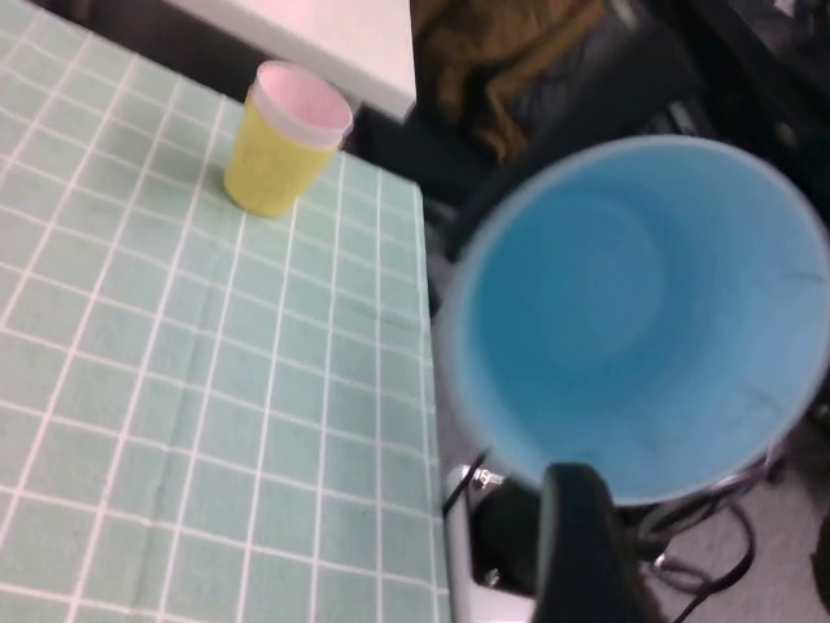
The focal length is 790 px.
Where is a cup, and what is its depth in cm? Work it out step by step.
Location: (295, 126)
Edges: (256, 213), (314, 75)
Apparent size = √((314 - 256)² + (213 - 75)²) = 150 px
True size ≈ 11.5 cm
Depth = focal length · true size / apparent size = 790 · 11.5 / 150 = 60.6 cm
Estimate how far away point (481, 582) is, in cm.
48.6
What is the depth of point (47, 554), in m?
0.366
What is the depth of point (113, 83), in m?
0.646
